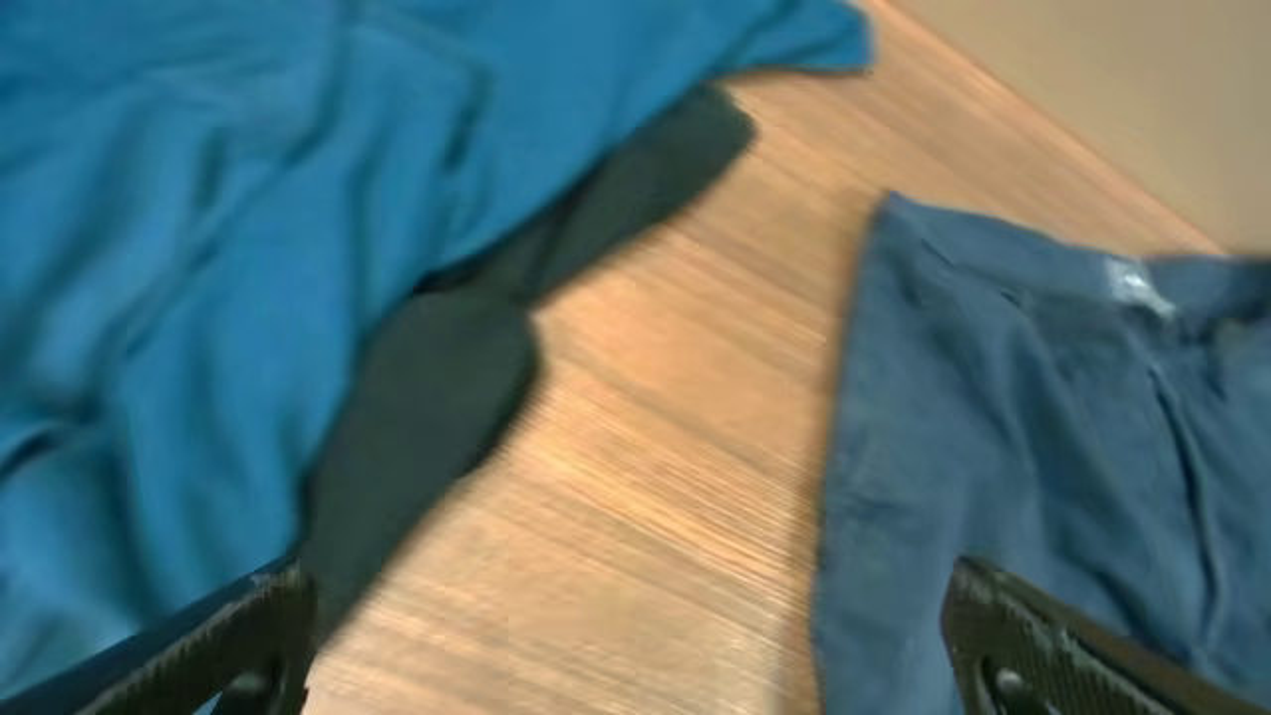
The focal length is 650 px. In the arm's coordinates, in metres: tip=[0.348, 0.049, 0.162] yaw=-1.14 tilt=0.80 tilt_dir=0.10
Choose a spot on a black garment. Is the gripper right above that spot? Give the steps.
Black garment: at (439, 394)
Going straight down, the gripper lands at: (492, 565)
Error right in the image ~ -0.027 m
Error up in the image ~ 0.060 m
Image right, in the arm's axes = (cos(yaw), sin(yaw)) = (cos(-1.14), sin(-1.14)) = (0.418, -0.909)
Image up, in the arm's axes = (-sin(yaw), cos(yaw)) = (0.909, 0.418)
Move = error right * image right + error up * image up = -0.027 * (0.418, -0.909) + 0.060 * (0.909, 0.418) = (0.043, 0.050) m
New position = tip + move = (0.348, 0.049) + (0.043, 0.050) = (0.391, 0.099) m
Length of the move = sqrt(0.043**2 + 0.050**2) = 0.066 m
Lined up (within 0.02 m)? 0.066 >= 0.02, so no
